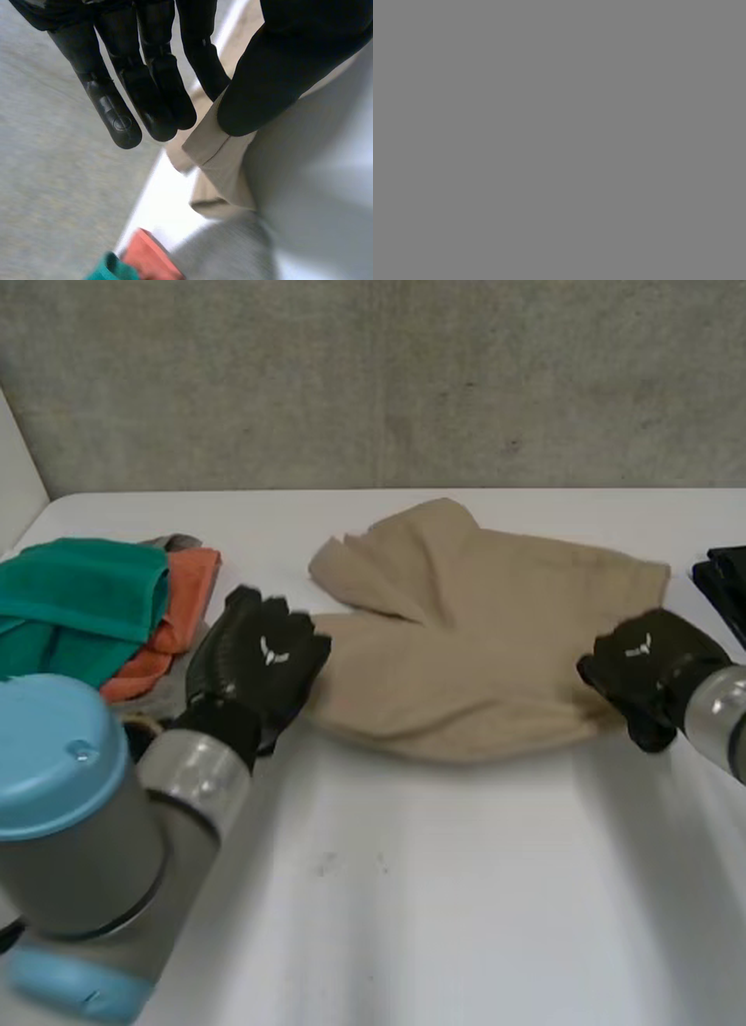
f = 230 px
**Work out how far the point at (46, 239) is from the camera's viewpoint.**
about 58.1 centimeters

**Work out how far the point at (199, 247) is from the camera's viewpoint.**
about 26.7 centimeters

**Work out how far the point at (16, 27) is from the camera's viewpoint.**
about 57.8 centimeters

